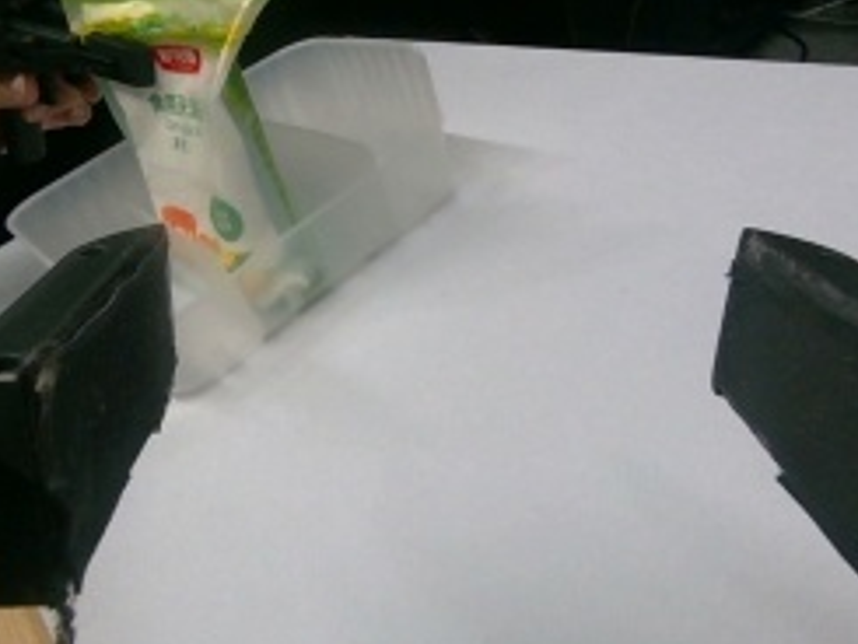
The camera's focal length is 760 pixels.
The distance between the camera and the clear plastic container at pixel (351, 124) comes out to 0.537 m.
